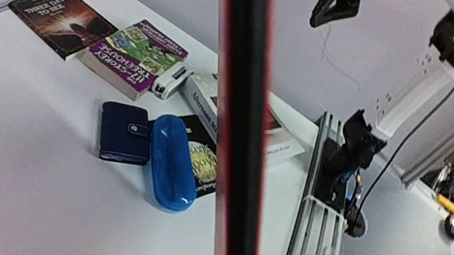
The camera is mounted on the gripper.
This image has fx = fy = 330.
Looking at the dark wallet, how wide is it?
[A] 15.7 centimeters [B] 7.6 centimeters
-> B
From this vantage point, how far off is the dark wallet?
[A] 76.8 centimeters [B] 48.5 centimeters
-> B
So how far away from us is the dark-covered book at <54, 14> in this picture?
[A] 128.2 centimeters [B] 40.1 centimeters [C] 87.0 centimeters [D] 59.1 centimeters
-> D
